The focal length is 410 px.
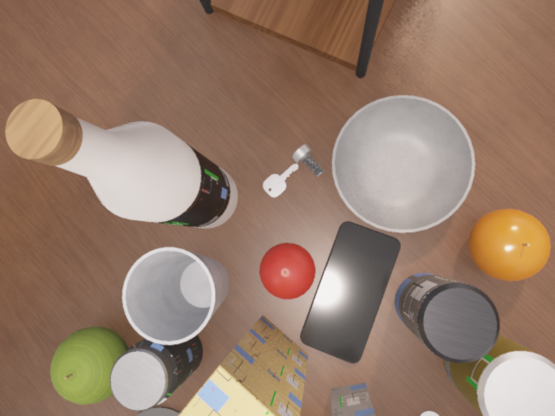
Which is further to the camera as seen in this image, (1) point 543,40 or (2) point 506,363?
(1) point 543,40

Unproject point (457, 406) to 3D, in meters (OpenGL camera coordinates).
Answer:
(0.195, -0.216, -0.449)

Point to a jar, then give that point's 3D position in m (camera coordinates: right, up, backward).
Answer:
(153, 372), at (-0.114, -0.150, -0.378)

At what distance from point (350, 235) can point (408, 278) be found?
0.078 meters

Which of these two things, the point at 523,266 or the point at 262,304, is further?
the point at 262,304

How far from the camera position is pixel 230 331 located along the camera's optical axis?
48.3 cm

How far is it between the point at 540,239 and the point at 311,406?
29.5 cm

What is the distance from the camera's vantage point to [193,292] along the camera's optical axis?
0.488m

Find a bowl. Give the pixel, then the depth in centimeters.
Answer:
(403,164), 47.3 centimeters

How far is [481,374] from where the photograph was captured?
350 mm

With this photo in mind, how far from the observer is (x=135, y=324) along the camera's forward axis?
380 mm

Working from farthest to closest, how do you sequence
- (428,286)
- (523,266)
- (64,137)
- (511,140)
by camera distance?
(511,140), (523,266), (428,286), (64,137)

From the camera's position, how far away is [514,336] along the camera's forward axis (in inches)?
17.65

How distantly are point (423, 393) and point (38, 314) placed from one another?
18.28 inches

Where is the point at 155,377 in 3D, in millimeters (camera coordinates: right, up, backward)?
(-111, -155, -378)

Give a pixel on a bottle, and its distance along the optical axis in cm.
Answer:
(127, 165), 26.4 cm

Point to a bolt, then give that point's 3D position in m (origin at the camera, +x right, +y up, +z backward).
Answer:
(307, 159), at (0.034, 0.055, -0.475)

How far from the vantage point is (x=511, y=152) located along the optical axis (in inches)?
18.29

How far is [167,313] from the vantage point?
435 mm

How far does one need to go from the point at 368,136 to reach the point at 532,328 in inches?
10.76

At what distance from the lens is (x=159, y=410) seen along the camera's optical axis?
480mm
